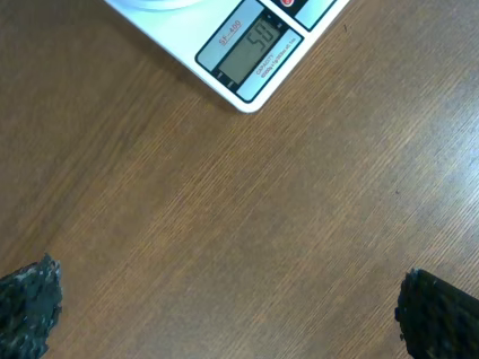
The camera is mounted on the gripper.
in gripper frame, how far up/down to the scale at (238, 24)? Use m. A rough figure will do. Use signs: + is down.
-0.04
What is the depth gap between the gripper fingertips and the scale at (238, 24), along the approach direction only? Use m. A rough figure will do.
0.23
